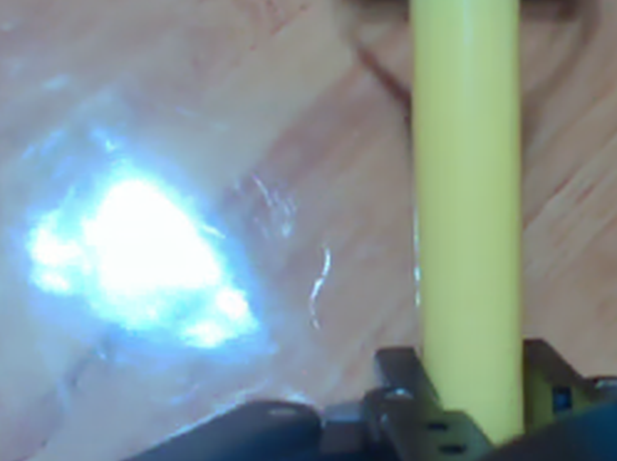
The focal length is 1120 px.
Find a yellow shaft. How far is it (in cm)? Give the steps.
Pixel: (467, 11)
Edges: (416, 213), (518, 212)
Size in pixels = √((518 − 416)² + (213 − 212)²) = 102 px
True size ≈ 1.5 cm
Distance = focal length × true size / size in pixels = 1120 × 1.5 / 102 = 16.5 cm
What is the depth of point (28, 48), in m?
0.37
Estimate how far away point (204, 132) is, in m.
0.36
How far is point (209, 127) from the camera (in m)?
0.37
